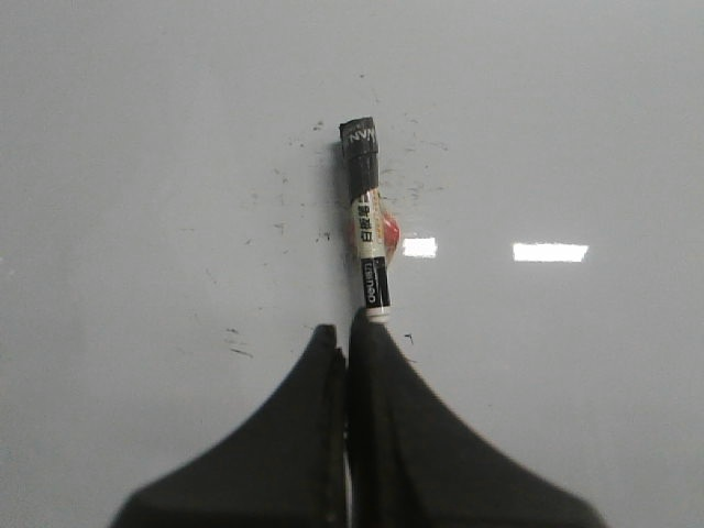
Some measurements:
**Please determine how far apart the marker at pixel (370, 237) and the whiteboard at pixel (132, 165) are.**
Best guess: 0.156 m.

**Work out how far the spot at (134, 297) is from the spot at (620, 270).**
That's roughly 0.293 m.

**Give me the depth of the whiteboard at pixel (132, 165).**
Estimated at 0.335 m.

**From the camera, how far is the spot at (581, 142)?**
Roughly 0.332 m.

